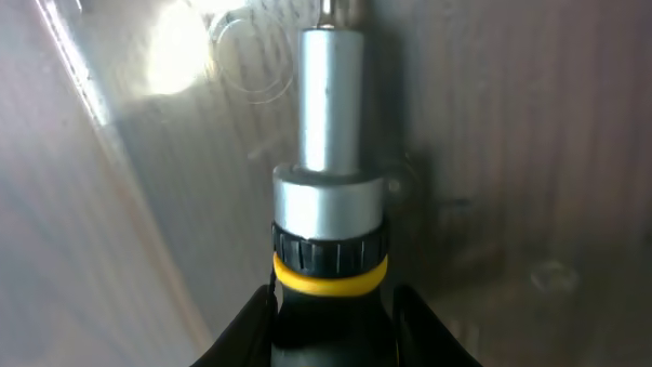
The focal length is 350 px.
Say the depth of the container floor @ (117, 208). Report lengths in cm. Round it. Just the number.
12
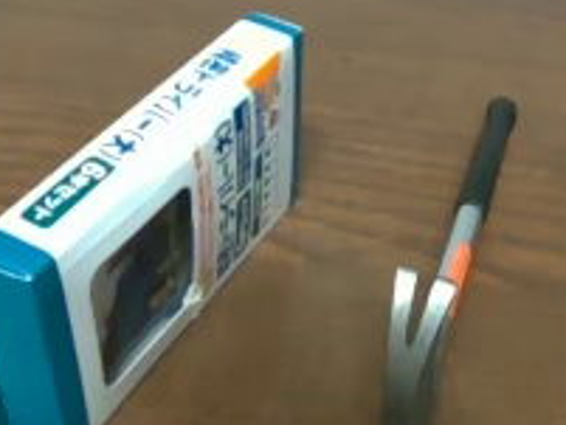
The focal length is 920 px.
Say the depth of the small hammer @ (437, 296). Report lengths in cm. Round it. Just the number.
24
